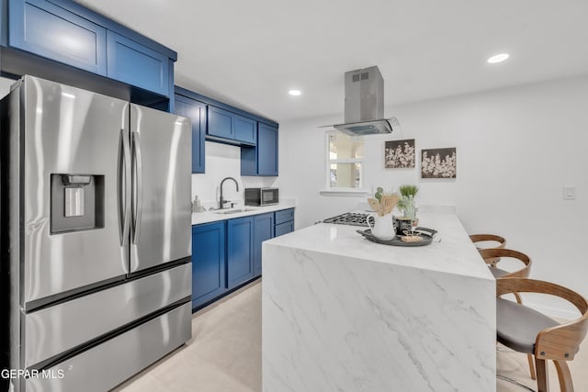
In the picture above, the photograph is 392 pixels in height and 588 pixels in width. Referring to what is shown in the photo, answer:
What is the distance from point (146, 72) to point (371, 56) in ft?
5.85

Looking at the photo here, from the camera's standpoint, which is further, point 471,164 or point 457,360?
point 471,164

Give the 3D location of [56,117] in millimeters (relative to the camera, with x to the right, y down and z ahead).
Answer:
(-1214, -399, 1311)

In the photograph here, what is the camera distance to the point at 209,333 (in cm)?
224

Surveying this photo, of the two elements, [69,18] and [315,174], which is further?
[315,174]

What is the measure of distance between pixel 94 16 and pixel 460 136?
3.61 meters

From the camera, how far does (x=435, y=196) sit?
322 centimetres

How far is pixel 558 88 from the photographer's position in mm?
2619

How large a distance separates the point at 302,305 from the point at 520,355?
1890 millimetres

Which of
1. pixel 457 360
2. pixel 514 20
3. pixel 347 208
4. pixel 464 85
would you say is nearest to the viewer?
pixel 457 360

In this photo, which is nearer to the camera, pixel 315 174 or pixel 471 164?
pixel 471 164

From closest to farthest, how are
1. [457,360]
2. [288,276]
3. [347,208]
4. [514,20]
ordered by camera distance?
[457,360], [288,276], [514,20], [347,208]

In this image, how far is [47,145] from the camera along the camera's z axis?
1.29m

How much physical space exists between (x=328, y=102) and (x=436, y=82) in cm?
123

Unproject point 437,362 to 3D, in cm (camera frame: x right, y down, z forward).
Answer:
(59, 68, 104)

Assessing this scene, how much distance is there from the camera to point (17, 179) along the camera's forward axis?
1243 mm

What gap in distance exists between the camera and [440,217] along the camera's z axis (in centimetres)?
267

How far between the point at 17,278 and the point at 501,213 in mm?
4047

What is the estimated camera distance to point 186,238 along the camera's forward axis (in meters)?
1.99

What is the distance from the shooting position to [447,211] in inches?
123

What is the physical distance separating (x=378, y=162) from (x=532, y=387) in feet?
8.55

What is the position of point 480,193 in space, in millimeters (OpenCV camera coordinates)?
(2169, -32, 2988)

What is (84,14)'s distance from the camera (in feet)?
5.16
